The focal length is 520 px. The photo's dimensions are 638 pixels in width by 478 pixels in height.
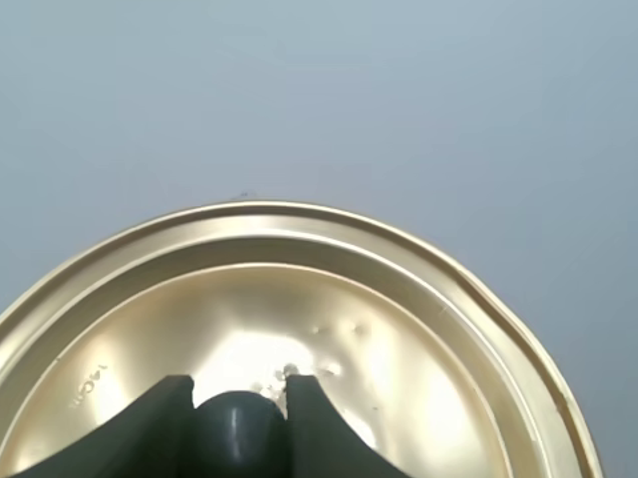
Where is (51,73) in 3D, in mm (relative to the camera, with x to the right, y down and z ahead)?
(-152, -94, 291)

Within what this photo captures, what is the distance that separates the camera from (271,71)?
29.4 cm

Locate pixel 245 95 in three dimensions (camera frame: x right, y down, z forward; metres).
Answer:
(-0.041, -0.079, 0.289)

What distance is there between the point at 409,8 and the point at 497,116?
0.268ft

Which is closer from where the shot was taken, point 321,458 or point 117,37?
point 321,458

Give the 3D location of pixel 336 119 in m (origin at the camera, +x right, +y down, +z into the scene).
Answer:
(0.009, -0.064, 0.285)

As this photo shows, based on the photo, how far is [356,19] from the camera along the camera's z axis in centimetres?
30.3

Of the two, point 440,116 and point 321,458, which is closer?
point 321,458

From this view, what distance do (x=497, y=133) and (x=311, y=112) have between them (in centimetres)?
10.0

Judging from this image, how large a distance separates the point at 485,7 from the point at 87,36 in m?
0.227

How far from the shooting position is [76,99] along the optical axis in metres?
0.286

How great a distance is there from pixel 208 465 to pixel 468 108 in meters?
0.237

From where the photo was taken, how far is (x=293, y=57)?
29.7 cm

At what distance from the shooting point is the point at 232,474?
0.105 metres

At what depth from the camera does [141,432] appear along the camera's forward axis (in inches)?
3.49

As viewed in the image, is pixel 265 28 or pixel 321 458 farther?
pixel 265 28

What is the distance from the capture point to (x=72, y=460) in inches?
3.04

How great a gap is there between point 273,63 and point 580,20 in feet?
0.550

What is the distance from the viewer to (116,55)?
0.297 meters

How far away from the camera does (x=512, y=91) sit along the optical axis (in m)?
0.286
